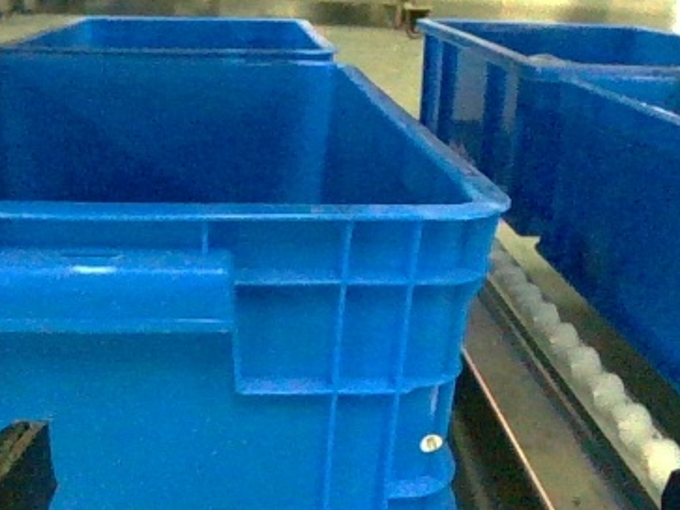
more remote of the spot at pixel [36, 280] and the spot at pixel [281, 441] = spot at pixel [281, 441]
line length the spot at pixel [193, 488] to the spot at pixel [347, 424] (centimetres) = 7
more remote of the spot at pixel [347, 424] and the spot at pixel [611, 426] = spot at pixel [611, 426]
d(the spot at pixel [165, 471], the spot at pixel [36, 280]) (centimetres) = 11
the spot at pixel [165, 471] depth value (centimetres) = 32
